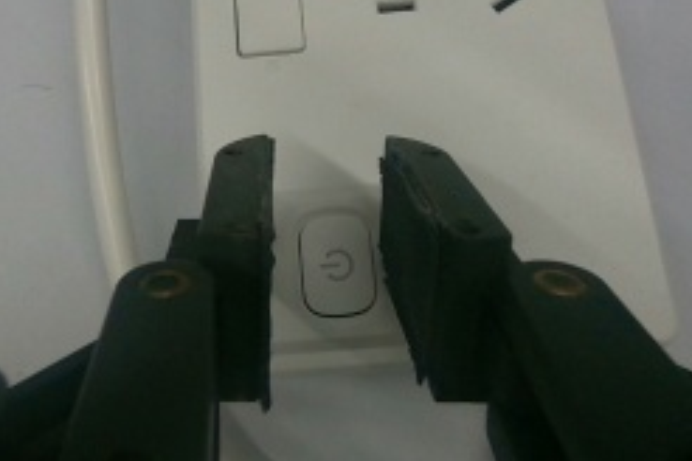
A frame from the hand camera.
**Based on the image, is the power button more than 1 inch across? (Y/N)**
N

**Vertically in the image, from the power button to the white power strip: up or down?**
up

